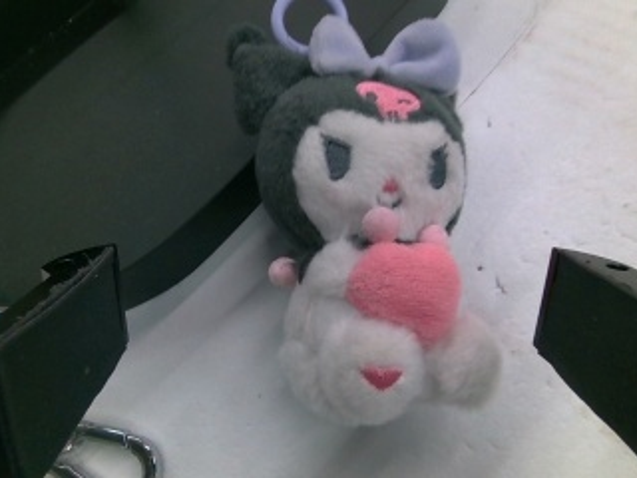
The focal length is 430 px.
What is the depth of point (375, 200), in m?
0.11
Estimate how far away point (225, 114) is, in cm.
19.2
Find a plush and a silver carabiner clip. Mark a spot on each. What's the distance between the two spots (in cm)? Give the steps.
Plush: at (347, 112), depth ≈ 11.7 cm
Silver carabiner clip: at (98, 433), depth ≈ 14.6 cm
Difference in the image plane ≈ 12.9 cm
Depth difference = 14.6 - 11.7 = 2.9 cm
Distance = √(difference in the image plane² + depth difference²) = √(12.9² + 2.9²) = 13.2 cm
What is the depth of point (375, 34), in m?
0.20
